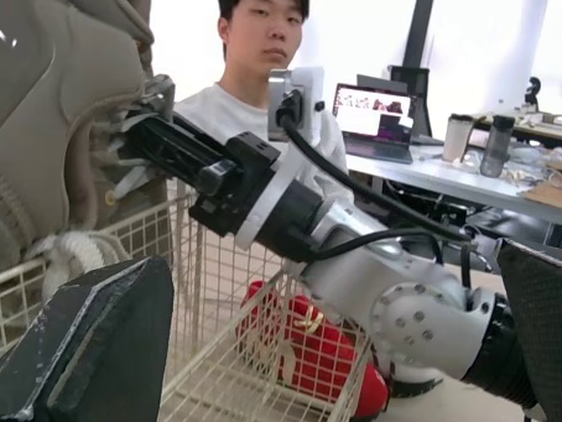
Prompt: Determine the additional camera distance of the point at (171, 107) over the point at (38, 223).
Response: 100 mm.

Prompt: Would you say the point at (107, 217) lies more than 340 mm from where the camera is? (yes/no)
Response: No.

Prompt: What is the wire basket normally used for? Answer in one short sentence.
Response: It is used for holding or carrying items.

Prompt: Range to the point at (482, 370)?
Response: 271 mm.

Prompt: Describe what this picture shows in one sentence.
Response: A robot arm reaches over a cream wire basket and grips a grey-brown item, with red items below, while a person in a white top stands behind it near a desk with a laptop.

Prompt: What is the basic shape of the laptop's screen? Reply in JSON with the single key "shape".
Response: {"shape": "rectangle"}

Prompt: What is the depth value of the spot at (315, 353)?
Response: 414 mm.

